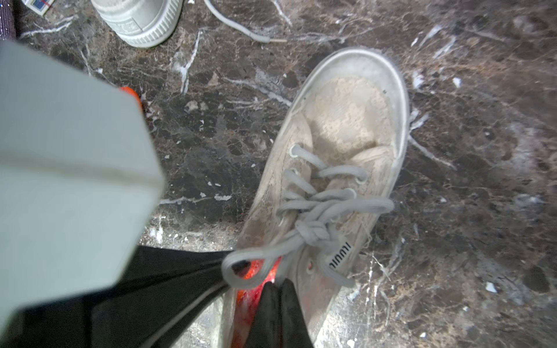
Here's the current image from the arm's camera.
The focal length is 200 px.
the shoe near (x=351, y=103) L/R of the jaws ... Right.
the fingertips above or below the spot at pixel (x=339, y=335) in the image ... Above.
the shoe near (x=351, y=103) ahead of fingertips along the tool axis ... 8.7 centimetres.
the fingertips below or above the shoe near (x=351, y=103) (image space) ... Below.
